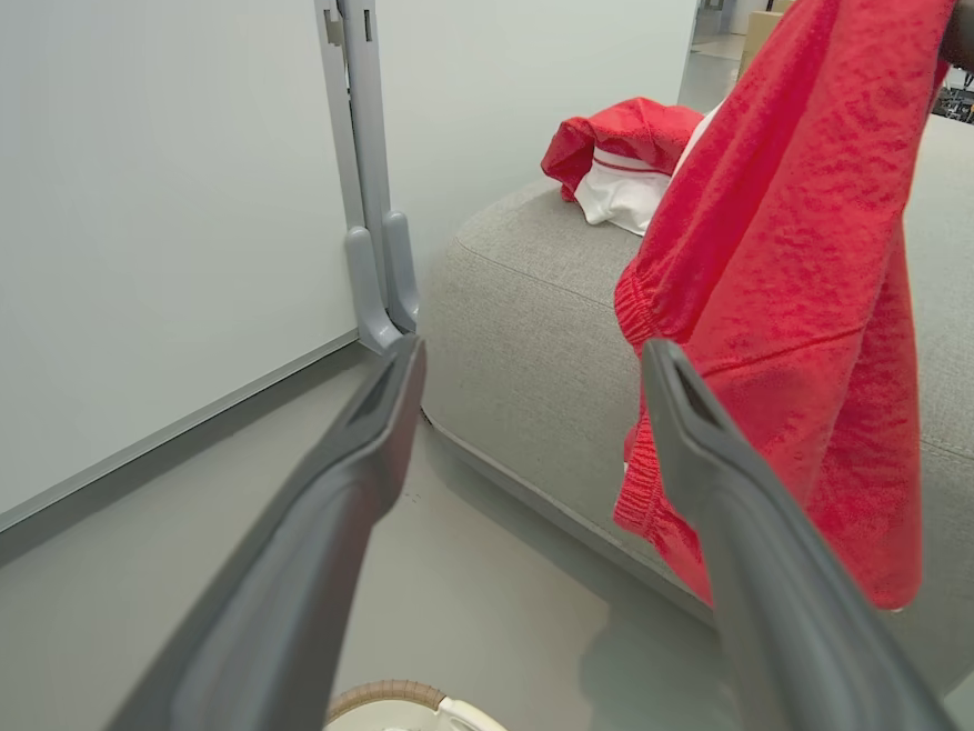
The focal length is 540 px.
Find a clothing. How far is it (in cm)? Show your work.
Location: (613, 150)
Edges: (584, 214), (642, 98)
Size in pixels = √((642 - 584)² + (214 - 98)²) = 130 px
True size ≈ 10.8 cm
Depth = focal length × true size / size in pixels = 540 × 10.8 / 130 = 44.9 cm
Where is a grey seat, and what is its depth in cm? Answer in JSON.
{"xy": [530, 397], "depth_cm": 48.6}
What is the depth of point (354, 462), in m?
0.085
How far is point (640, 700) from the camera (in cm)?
49.3
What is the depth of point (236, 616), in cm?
6.1
